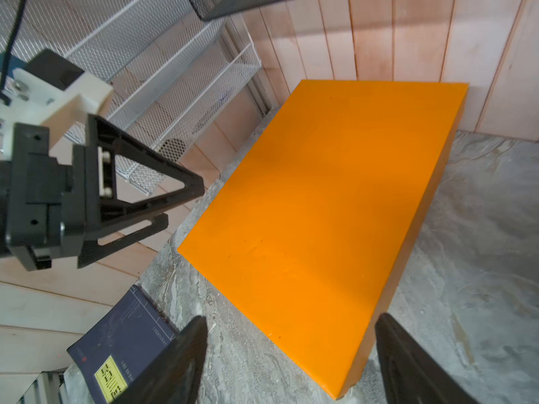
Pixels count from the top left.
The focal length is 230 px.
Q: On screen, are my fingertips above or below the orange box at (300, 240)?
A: The fingertips appear below the orange box at (300, 240) in the photo.
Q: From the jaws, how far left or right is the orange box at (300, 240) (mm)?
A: That's 5mm to the right.
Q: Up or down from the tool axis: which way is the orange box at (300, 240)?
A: It's down.
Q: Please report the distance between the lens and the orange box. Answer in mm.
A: I'd say 246mm.
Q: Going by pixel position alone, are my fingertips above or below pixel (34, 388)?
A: In the picture, the fingertips are above pixel (34, 388).
